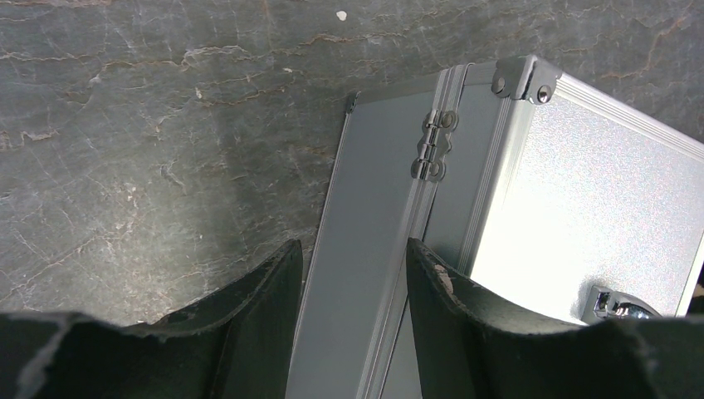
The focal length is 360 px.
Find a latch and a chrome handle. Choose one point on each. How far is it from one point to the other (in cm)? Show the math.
Latch: at (441, 120), depth ≈ 15.4 cm
Chrome handle: at (612, 303), depth ≈ 15.1 cm
Offset in the image plane ≈ 10.7 cm
Depth offset = 15.4 − 15.1 = 0.3 cm
Total distance = √(offset in the image plane² + depth offset²) = √(10.7² + 0.3²) = 10.7 cm
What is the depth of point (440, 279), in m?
0.096
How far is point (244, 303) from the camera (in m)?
0.081
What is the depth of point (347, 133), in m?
0.257
